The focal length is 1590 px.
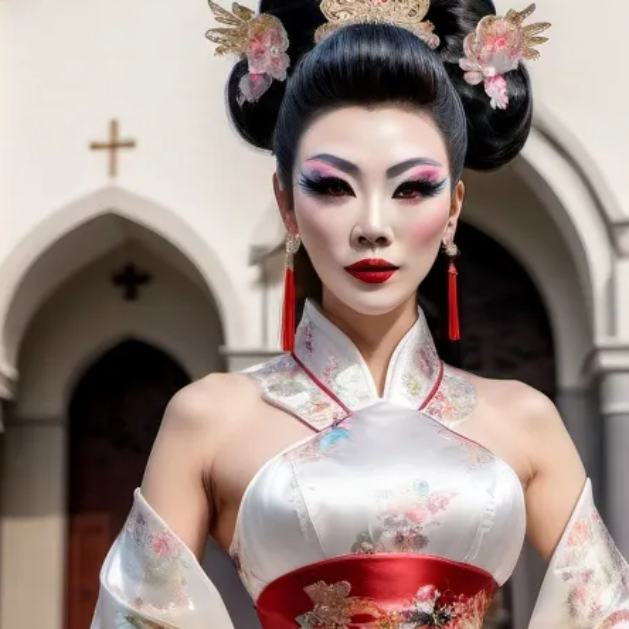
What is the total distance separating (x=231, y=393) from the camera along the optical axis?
8.90 ft

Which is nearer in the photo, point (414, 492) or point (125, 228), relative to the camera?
point (414, 492)

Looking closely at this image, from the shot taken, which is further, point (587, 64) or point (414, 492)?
point (587, 64)

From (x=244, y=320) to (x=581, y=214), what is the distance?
124 inches

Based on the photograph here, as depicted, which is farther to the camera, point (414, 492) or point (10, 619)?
point (10, 619)

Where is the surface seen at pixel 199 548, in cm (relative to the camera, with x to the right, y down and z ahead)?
(-19, 39, 266)

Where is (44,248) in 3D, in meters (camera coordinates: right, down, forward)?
(-2.41, -0.58, 14.66)

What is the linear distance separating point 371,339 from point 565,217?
1183 cm

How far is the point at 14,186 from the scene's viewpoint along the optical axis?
48.8ft

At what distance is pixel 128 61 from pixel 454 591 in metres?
12.9

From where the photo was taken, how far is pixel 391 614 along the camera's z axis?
2.48m

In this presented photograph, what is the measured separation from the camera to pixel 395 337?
282 cm

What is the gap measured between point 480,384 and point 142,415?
46.4 ft

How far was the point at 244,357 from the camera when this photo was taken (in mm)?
14159

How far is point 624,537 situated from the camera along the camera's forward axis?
13.7m

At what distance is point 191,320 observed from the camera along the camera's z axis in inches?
651

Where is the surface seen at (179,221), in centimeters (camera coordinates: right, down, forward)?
(-120, -82, 1454)

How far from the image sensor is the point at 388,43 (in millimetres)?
2767

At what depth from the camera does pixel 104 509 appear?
16.5m

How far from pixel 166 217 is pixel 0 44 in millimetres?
2328

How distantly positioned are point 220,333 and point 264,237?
2.22 metres
